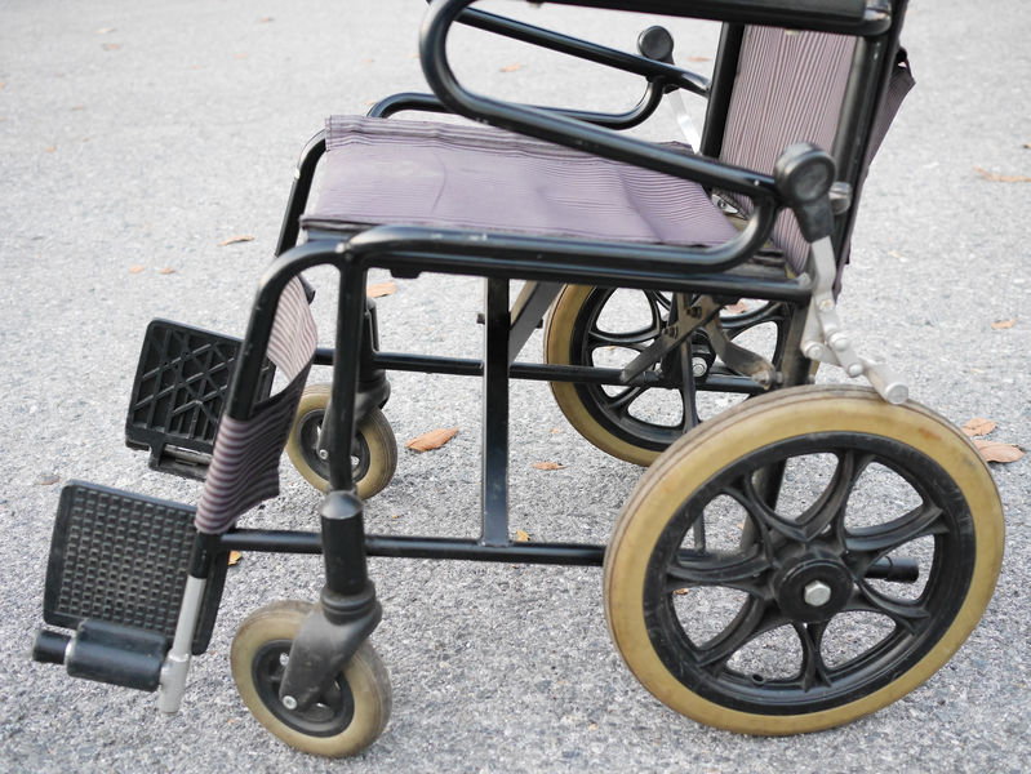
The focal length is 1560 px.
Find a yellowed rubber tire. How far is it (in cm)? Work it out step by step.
Location: (755, 436)
Edge pixels: (608, 606), (983, 463)
Apparent size = sqrt((983 - 608)**2 + (606 - 463)**2) = 401 px
Physical size ~ 35.6 cm
Distance = focal length * physical size / apparent size = 1560 * 35.6 / 401 = 138.5 cm
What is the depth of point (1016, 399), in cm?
208.6
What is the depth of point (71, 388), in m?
2.15
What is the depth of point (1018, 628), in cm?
165.5
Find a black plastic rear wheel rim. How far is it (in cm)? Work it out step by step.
Location: (763, 583)
Edge pixels: (654, 648), (967, 511)
Apparent size = sqrt((967 - 654)**2 + (648 - 511)**2) = 342 px
Physical size ~ 31.7 cm
Distance = focal length * physical size / apparent size = 1560 * 31.7 / 342 = 144.6 cm
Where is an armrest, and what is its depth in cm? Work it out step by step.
Location: (580, 115)
Edge pixels: (370, 107), (654, 110)
Apparent size = sqrt((654 - 370)**2 + (110 - 107)**2) = 284 px
Physical size ~ 31.2 cm
Distance = focal length * physical size / apparent size = 1560 * 31.2 / 284 = 171.4 cm
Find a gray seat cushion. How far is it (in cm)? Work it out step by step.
Location: (503, 186)
Edge pixels: (325, 163), (724, 217)
Apparent size = sqrt((724 - 325)**2 + (217 - 163)**2) = 403 px
Physical size ~ 38.4 cm
Distance = focal length * physical size / apparent size = 1560 * 38.4 / 403 = 148.6 cm
